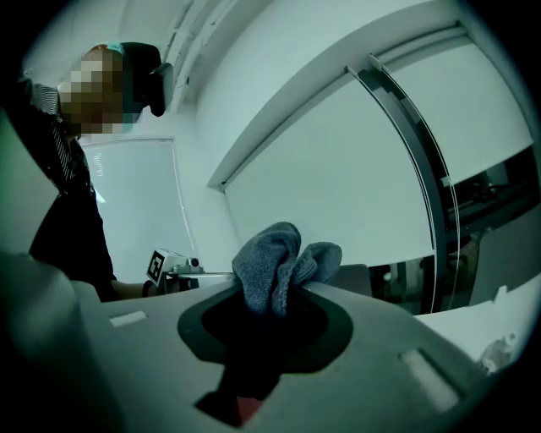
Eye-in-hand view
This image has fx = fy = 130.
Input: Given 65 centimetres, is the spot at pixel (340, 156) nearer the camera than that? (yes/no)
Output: yes
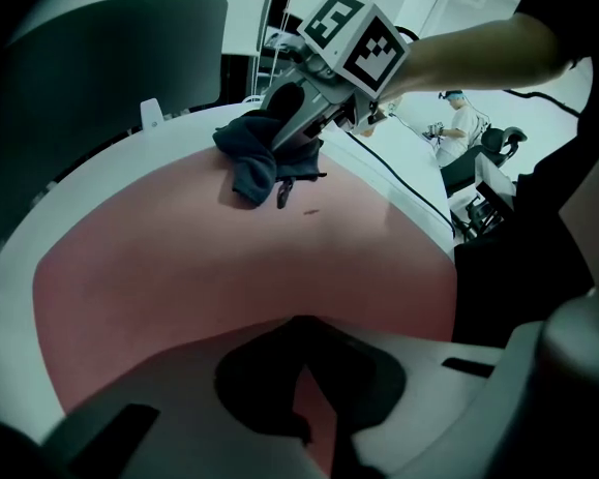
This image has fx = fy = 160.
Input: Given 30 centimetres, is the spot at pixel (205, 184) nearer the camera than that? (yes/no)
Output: yes
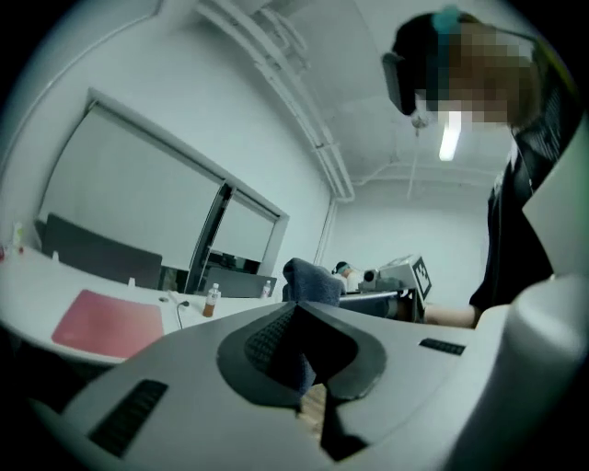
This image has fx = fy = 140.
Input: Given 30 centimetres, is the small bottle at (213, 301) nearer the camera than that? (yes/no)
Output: no
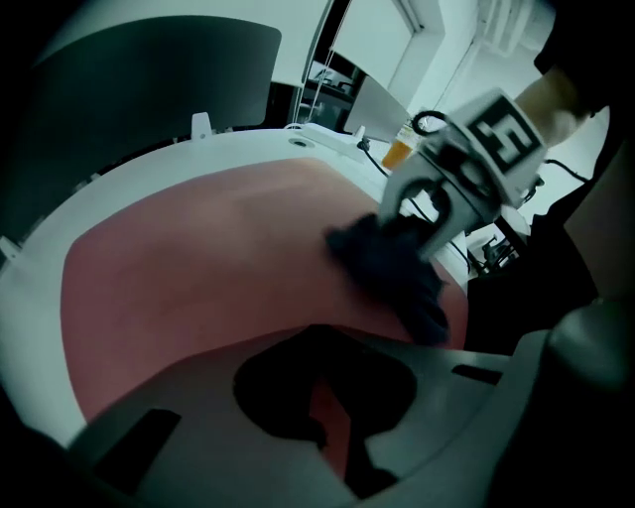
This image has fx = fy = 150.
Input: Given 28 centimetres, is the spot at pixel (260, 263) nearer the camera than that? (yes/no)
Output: yes
